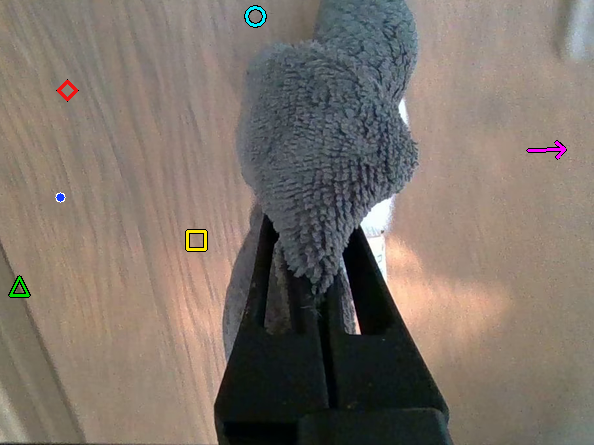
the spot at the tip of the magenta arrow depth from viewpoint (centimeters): 29
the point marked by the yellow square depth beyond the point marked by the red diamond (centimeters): 6
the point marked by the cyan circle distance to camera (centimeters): 24
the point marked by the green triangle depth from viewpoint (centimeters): 33
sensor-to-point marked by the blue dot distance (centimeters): 29
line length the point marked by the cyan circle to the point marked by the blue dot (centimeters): 18
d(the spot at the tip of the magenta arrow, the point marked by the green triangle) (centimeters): 41
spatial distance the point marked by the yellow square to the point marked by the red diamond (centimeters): 13
